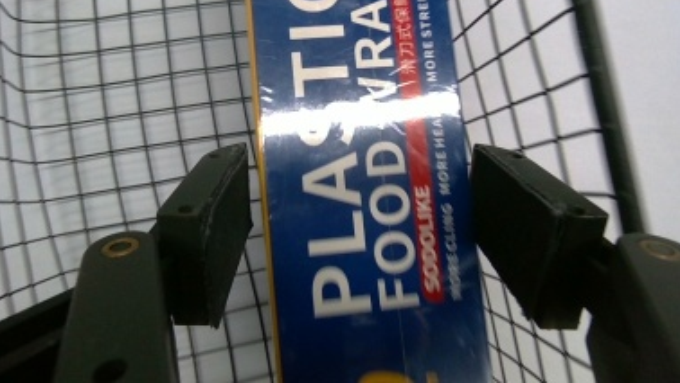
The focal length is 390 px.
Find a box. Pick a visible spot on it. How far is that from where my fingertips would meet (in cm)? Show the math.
Where the fingertips would meet: pixel (355, 174), depth ≈ 11.2 cm
Box: pixel (380, 315), depth ≈ 9.1 cm
Ahead = object depth - fingertip depth = 9.1 - 11.2 = -2.1 cm
Right of the fingertips ≈ 0.4 cm
Down from the fingertips ≈ 3.3 cm
Distance = √(ahead² + right² + down²) = √((-2.1)² + 0.4² + 3.3²) = 3.9 cm
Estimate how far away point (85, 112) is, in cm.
15.3
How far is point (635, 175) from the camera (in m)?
0.165
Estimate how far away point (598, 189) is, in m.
0.164
